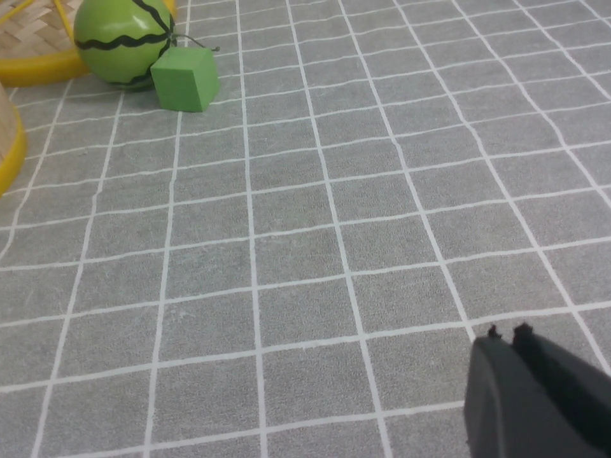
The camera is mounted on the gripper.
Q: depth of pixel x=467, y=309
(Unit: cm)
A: 27 centimeters
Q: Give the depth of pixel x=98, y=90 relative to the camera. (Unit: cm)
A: 46 centimeters
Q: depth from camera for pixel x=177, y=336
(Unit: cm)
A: 27 centimeters
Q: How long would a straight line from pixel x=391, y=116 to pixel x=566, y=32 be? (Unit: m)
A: 0.17 meters
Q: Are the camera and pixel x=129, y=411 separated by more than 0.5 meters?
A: no
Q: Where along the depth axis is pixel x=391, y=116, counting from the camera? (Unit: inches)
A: 15 inches
